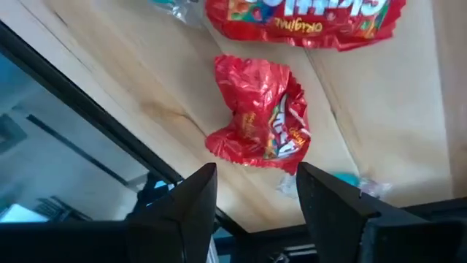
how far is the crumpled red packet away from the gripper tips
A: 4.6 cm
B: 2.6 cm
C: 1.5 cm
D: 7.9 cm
B
